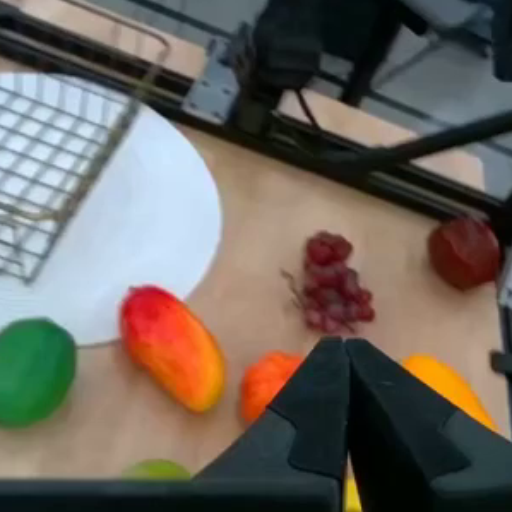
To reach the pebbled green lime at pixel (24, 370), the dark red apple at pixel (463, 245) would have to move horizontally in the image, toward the left.
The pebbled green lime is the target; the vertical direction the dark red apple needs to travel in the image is down.
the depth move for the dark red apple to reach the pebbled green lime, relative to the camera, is closer
